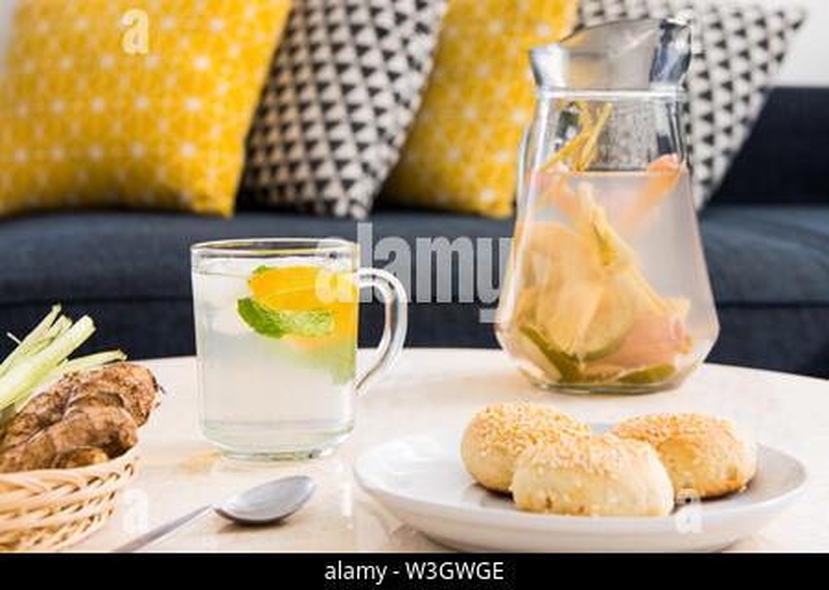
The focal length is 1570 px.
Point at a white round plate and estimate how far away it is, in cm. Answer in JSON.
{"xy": [505, 528], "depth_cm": 67.0}
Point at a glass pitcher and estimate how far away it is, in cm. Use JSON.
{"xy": [607, 220], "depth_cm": 96.1}
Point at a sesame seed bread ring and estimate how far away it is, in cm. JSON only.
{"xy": [594, 480], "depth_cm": 68.4}
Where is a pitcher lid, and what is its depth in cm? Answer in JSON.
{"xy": [616, 58], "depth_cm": 96.6}
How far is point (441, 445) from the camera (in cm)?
81.1
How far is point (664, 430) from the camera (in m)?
0.749
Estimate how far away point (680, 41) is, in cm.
97.3
